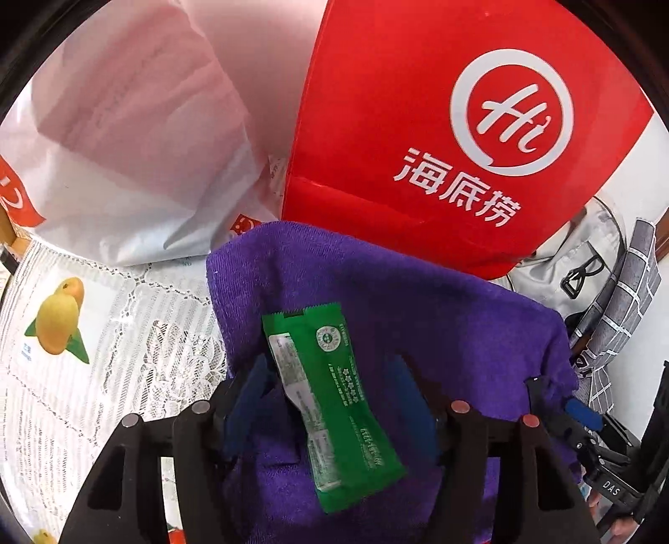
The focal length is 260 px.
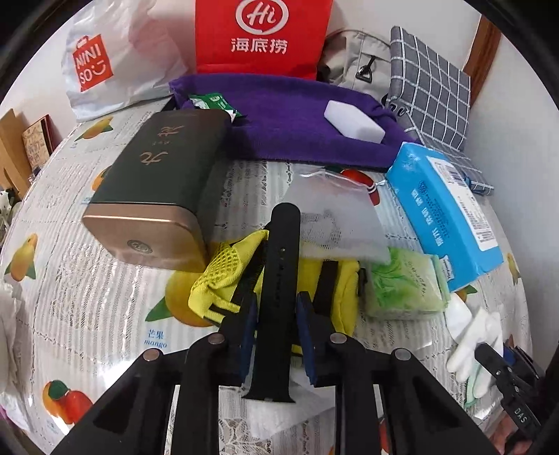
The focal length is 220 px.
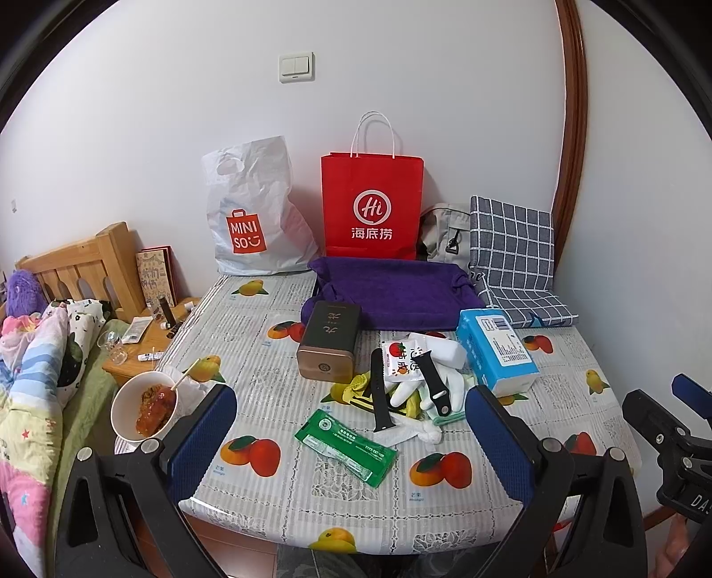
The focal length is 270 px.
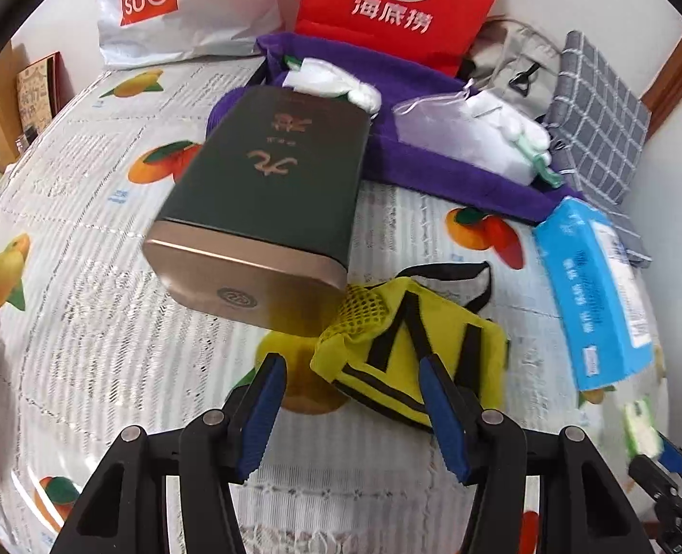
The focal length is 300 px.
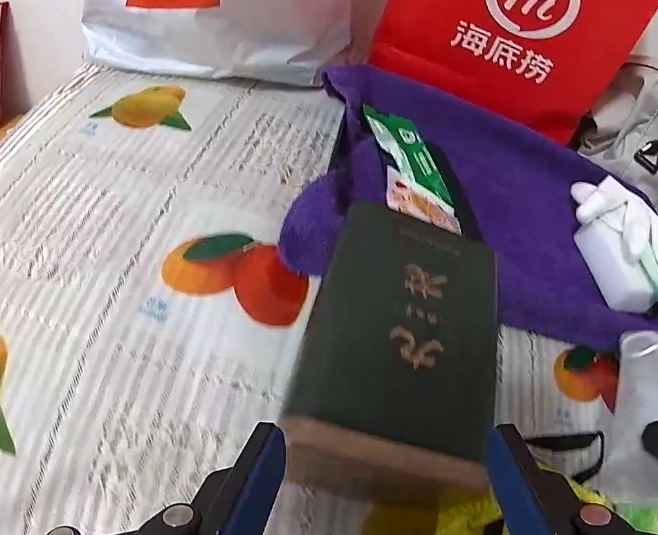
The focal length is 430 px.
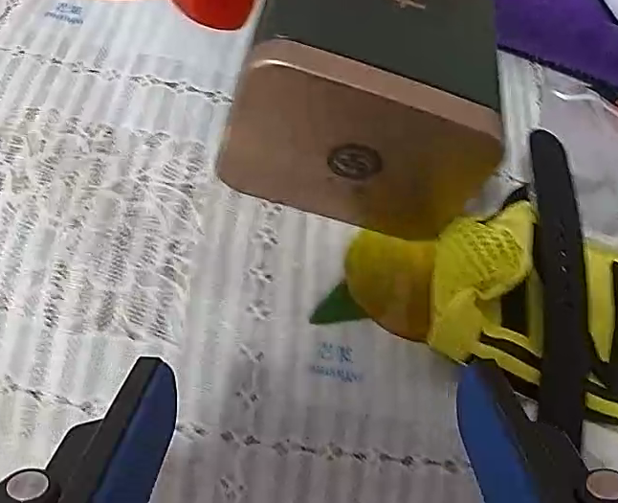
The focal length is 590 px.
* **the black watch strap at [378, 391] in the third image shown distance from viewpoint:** 357 millimeters
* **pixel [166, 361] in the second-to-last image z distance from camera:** 192 millimeters
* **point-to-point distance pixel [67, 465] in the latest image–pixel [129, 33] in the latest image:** 183 millimeters
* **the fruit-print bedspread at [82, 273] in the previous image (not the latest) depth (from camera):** 210 millimeters
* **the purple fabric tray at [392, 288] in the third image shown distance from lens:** 602 millimeters
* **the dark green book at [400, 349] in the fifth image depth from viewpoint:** 151 millimeters
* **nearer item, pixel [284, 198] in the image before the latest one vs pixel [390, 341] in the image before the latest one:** pixel [390, 341] in the image before the latest one
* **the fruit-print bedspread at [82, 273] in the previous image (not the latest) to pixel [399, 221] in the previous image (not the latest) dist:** 172 millimeters
